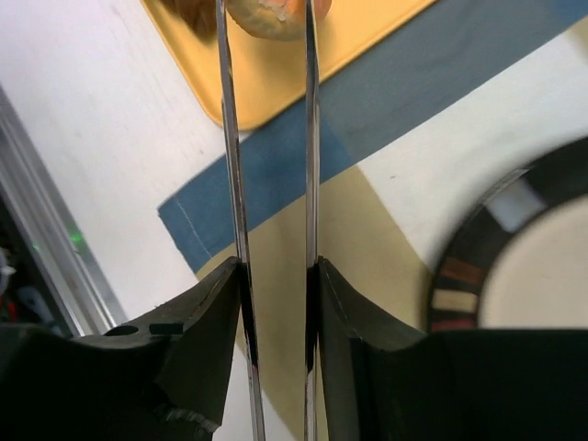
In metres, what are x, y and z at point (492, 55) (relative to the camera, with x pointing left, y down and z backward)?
(-0.119, -0.102, -0.213)

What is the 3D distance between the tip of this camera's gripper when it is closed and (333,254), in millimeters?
108

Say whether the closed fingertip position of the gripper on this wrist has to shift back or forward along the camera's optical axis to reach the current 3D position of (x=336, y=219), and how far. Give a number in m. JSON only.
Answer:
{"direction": "forward", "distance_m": 0.100}

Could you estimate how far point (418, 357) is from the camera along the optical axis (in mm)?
39

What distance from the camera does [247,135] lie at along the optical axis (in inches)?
10.29

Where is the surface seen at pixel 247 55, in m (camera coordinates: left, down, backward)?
(0.033, -0.122, -0.256)

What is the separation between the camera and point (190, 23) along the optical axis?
0.250 m

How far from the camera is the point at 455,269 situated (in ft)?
0.707

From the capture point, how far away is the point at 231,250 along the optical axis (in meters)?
0.273

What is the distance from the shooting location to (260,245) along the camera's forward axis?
266 millimetres

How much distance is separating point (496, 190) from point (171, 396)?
20.5 centimetres

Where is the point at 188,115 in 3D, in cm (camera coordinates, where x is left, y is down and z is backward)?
(8.1, -8.5, -27.5)

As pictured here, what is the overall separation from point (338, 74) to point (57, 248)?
0.951 feet

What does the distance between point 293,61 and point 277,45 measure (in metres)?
0.017

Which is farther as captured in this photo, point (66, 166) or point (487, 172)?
point (66, 166)

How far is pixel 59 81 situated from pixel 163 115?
0.359 feet

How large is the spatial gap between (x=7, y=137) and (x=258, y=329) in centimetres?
29.3

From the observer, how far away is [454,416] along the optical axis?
31mm

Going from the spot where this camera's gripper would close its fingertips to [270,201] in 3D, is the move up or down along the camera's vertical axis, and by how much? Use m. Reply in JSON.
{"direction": "up", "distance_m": 0.034}

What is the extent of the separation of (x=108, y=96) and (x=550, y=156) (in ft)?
1.039

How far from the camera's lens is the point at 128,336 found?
7.1 centimetres

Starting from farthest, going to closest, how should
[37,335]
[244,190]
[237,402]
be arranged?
[237,402] → [244,190] → [37,335]

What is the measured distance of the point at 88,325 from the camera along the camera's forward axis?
1.070 feet

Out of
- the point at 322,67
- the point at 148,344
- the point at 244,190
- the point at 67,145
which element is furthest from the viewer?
the point at 67,145

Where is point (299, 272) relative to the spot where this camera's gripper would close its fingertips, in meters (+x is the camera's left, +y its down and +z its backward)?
(-0.010, 0.017, -0.111)

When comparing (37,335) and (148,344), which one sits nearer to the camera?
(37,335)

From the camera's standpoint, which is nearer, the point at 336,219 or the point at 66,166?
the point at 336,219
